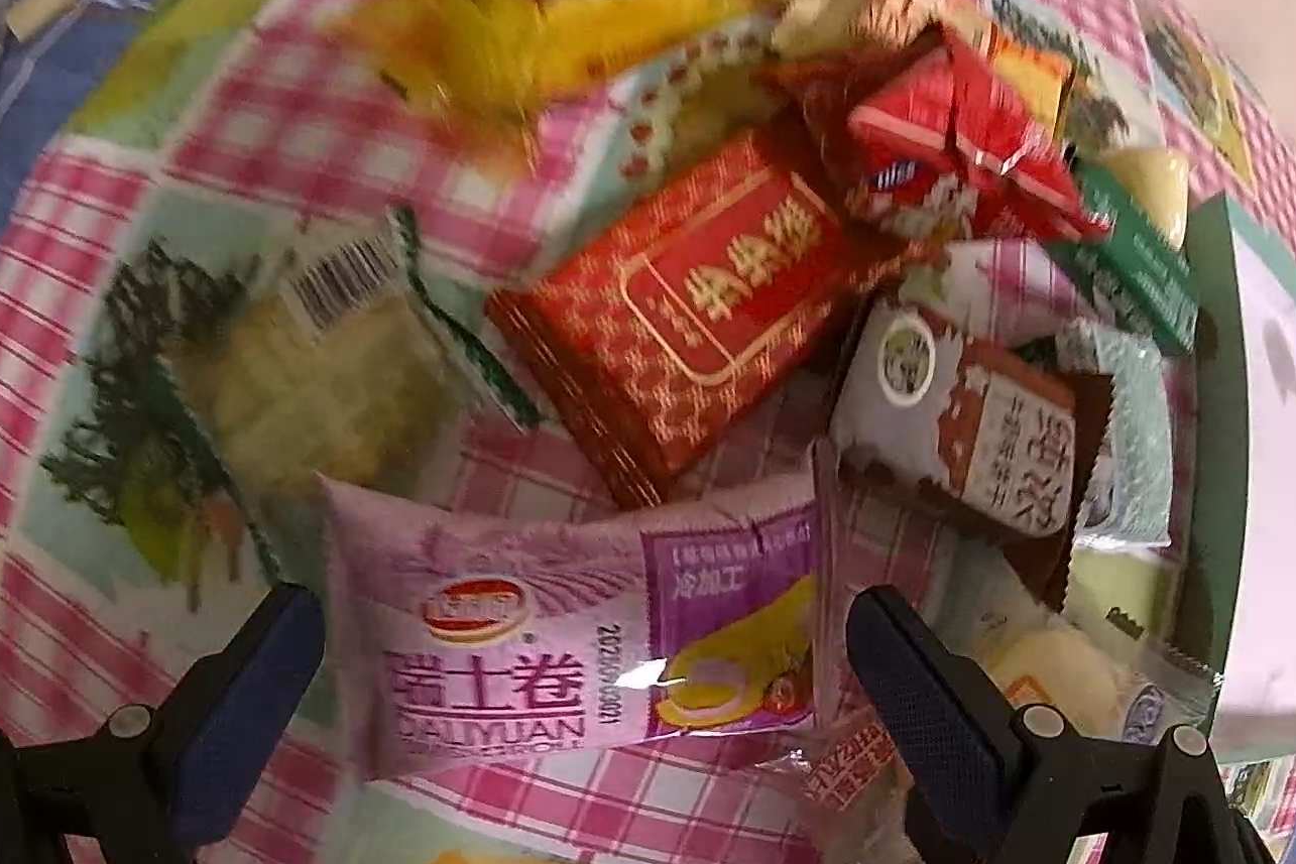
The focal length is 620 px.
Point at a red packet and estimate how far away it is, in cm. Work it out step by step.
Position in the image: (665, 327)
Endpoints: (652, 196), (779, 381)
Apparent span = √((779 - 652)² + (381 - 196)²) = 224 px
Real span ≈ 5.1 cm
Depth = focal length × real span / apparent span = 620 × 5.1 / 224 = 14.1 cm
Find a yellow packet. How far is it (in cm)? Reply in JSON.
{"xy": [570, 4], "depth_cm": 11.4}
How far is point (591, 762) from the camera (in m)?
0.124
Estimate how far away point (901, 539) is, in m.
0.138
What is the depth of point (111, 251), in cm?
14.0
